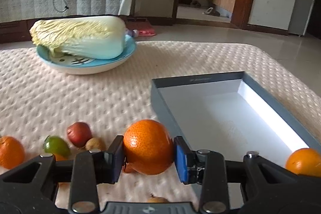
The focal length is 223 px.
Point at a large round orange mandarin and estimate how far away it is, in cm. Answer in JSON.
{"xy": [149, 150], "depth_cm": 13.1}
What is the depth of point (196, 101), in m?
0.34
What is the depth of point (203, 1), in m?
3.39
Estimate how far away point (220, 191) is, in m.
0.07
